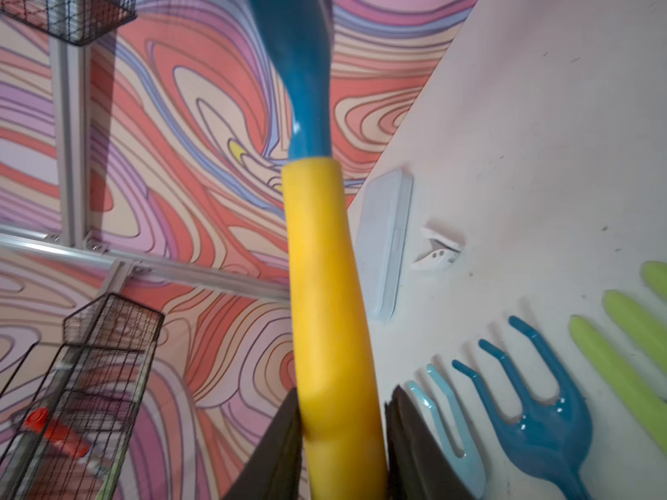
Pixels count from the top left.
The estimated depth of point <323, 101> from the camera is 7.8 centimetres.
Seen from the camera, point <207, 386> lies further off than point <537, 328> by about 33.1 centimetres.
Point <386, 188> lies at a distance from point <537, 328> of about 24.8 centimetres.
